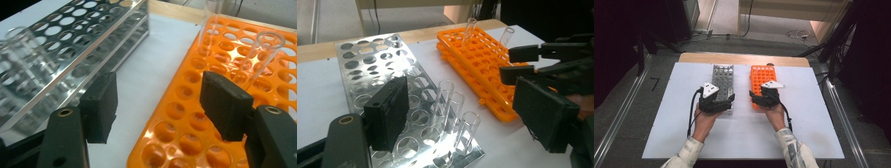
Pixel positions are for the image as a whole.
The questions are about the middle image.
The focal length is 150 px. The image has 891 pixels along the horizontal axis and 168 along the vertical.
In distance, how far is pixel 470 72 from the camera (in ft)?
0.908

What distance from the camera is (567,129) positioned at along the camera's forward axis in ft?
0.218

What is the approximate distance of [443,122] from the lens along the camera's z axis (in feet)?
0.527

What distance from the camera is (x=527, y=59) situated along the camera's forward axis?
0.715ft

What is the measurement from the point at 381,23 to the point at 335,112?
1.930m

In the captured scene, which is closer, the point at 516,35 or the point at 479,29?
the point at 479,29

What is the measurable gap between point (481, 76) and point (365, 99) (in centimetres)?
17.8

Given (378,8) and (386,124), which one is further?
(378,8)

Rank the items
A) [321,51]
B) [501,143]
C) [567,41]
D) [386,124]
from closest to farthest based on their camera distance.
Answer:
[386,124] < [567,41] < [501,143] < [321,51]

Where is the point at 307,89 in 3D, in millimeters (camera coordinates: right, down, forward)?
(-229, 11, 252)

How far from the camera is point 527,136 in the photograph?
24.5 cm

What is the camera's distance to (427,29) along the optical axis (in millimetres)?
493

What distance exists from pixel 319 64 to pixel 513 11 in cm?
142.0

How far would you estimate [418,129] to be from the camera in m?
0.151

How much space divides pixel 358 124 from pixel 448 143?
0.102 meters

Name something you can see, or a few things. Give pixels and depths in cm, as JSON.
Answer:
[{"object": "silver rack", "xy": [370, 66], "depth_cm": 20.6}]

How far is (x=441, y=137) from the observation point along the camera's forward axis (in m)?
0.149

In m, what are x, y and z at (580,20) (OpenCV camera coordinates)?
(0.765, -0.355, 0.850)
